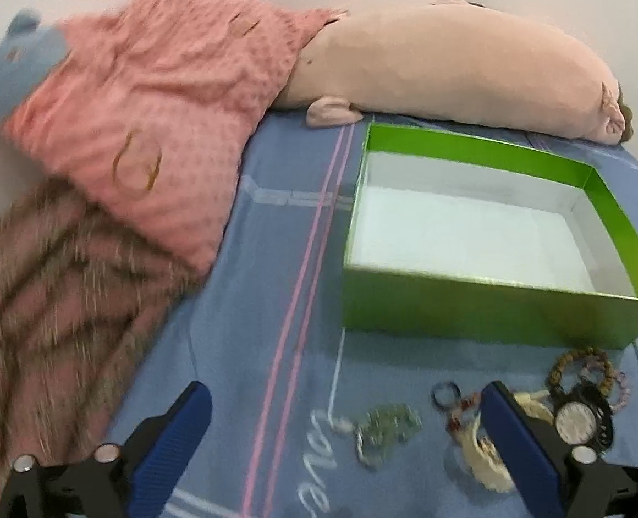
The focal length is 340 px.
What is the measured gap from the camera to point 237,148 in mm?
388

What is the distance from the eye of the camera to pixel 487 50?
40.1cm

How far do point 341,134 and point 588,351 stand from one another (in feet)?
1.36

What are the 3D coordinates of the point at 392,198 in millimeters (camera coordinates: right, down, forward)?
(79, -67, 357)

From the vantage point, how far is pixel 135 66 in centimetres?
31.5

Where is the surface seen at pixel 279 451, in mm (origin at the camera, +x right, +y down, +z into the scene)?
(-27, 121, 189)

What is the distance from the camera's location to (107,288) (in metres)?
0.23

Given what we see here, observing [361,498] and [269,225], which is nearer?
[361,498]

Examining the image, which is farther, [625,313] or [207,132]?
[207,132]

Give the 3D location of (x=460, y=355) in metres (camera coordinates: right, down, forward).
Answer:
(0.105, 0.071, 0.228)

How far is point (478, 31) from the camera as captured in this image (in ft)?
1.32

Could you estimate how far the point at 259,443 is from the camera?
0.633 ft

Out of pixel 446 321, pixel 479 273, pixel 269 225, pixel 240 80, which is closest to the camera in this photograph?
pixel 446 321

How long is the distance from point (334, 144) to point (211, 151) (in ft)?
0.61

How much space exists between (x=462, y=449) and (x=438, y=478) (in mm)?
25

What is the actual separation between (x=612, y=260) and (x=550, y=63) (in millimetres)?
354

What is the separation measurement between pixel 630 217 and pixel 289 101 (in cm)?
56.4

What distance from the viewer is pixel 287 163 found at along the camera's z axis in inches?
16.53

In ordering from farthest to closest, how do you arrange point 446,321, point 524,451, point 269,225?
point 269,225
point 446,321
point 524,451

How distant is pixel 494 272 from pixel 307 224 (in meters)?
0.18

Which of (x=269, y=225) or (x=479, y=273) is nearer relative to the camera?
(x=479, y=273)

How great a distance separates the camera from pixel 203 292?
0.28m

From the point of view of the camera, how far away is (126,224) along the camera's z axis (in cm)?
25.4
